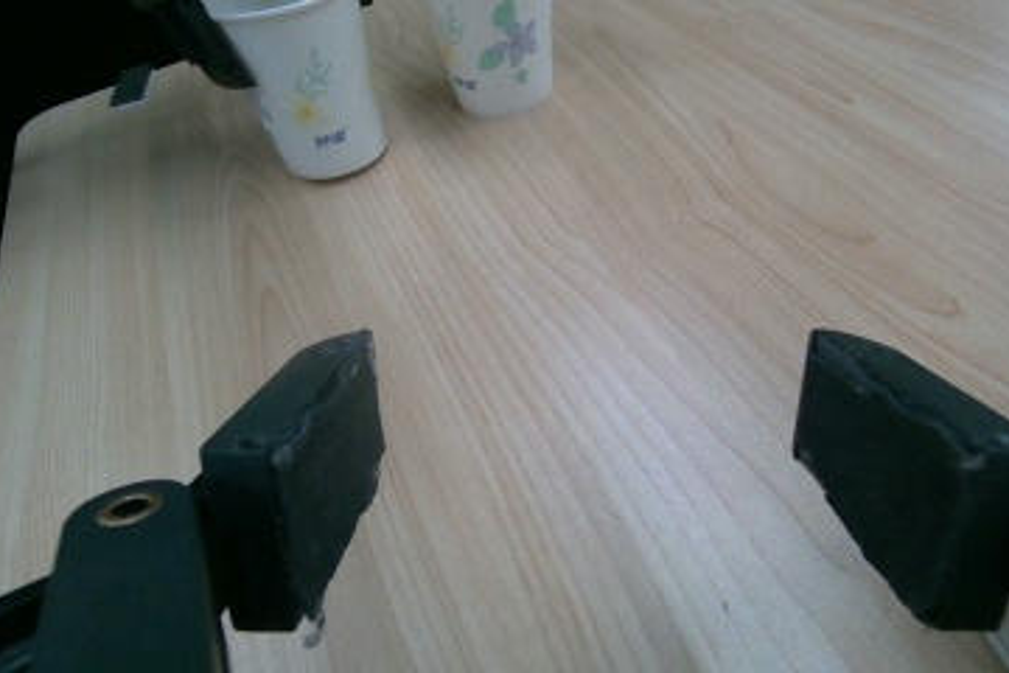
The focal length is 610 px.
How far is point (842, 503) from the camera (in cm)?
8.8
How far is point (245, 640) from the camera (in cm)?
17.9
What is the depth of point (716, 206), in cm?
26.0
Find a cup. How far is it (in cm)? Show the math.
Position in the image: (494, 32)
Opposite edges: (444, 58), (550, 58)
Size in pixels = 550 - 444 = 106 px
Actual size: about 5.3 cm
Depth = focal length * actual size / size in pixels = 610 * 5.3 / 106 = 30.5 cm
